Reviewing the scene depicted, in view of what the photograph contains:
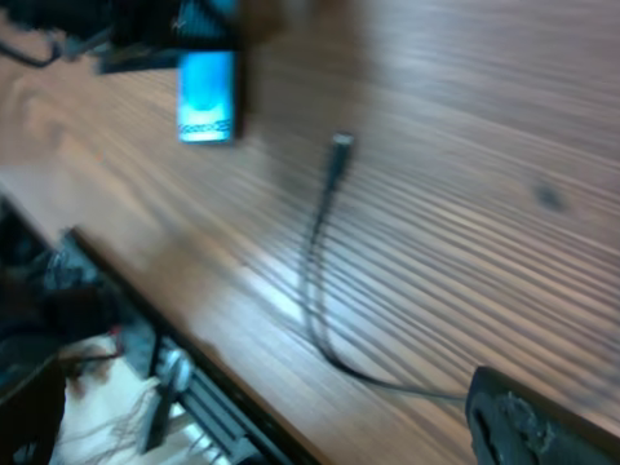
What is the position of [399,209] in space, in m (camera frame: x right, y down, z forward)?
(0.054, -0.014, 0.264)

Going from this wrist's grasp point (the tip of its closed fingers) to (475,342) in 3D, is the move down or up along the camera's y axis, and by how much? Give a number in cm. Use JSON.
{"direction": "down", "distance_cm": 2.8}

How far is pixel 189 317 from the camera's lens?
16.09 inches

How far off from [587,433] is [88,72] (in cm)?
55.4

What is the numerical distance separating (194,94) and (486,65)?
0.211 meters

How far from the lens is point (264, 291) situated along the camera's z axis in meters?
0.342

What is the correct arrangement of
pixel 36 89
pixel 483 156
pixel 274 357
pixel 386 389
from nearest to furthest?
pixel 483 156
pixel 386 389
pixel 274 357
pixel 36 89

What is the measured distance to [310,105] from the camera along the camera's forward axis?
11.59 inches

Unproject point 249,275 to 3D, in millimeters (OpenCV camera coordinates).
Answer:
(-51, 36, 349)

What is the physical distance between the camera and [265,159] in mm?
325

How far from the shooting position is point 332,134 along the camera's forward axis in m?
0.286

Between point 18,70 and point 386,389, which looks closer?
point 386,389

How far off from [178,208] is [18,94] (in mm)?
445

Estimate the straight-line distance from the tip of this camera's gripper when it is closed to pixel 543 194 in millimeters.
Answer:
185

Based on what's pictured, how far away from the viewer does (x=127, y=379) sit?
0.426m

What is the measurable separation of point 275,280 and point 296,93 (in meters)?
0.143

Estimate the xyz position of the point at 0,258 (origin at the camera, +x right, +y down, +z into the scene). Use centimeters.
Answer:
(-174.9, 15.1, 219.1)

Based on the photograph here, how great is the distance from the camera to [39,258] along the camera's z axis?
228.2 cm

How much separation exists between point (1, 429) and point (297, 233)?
25.2 cm

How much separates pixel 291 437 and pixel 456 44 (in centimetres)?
30.3

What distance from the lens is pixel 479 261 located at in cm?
24.1

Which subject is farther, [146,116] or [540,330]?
[146,116]

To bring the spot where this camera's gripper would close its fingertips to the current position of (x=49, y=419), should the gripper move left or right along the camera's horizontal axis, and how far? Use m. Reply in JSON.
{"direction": "left", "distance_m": 0.045}

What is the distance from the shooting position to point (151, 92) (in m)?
0.404

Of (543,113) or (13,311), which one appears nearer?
(543,113)

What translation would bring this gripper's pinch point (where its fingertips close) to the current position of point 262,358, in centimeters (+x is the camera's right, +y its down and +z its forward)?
(-3.0, 7.1, 25.6)

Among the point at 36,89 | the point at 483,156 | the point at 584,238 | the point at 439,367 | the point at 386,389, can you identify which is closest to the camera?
the point at 584,238
